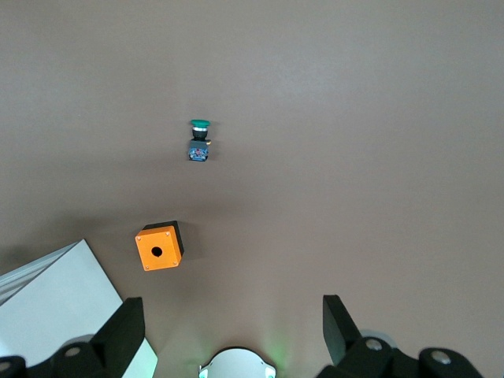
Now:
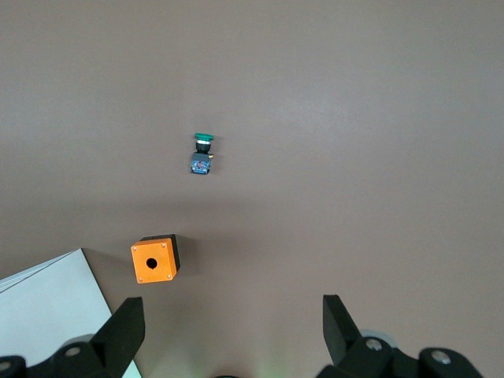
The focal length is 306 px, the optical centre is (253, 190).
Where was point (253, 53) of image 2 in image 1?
[246, 31]
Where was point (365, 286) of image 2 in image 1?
[362, 260]
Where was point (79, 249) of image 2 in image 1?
[82, 239]
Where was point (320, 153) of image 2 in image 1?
[318, 135]
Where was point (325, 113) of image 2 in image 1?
[323, 93]
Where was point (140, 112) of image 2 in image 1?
[132, 99]
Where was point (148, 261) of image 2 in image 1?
[153, 249]
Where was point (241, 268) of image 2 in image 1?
[243, 249]
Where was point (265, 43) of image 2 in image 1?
[259, 20]
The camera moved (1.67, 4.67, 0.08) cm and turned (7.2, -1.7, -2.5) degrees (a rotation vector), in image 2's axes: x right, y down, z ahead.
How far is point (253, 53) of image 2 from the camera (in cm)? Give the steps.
Same point in image 1: (246, 31)
Lens distortion: small
With the camera's turn undone = (246, 31) rotated by (-7.2, 1.7, 2.5) degrees = (261, 77)
Disparity in y = 77 - 53 = 24 px
Pixels from centre = 77 - 190 = -113 px
Depth = (focal length × move down - pixels from centre × move ahead) / disparity = (306 × 4.67 - (-113) × 0.08) / 24 = (1429.02 - (-9.04)) / 24 = 1438.06 / 24 = 59.9 cm
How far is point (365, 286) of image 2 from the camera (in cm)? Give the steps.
Same point in image 1: (362, 260)
Lens distortion: small
With the camera's turn undone = (362, 260) rotated by (-7.2, 1.7, 2.5) degrees = (373, 308)
Disparity in y = 308 - 286 = 22 px
Pixels from centre = 308 - 190 = 118 px
Depth = (focal length × move down - pixels from centre × move ahead) / disparity = (306 × 4.67 - 118 × 0.08) / 22 = (1429.02 - 9.44) / 22 = 1419.58 / 22 = 64.5 cm
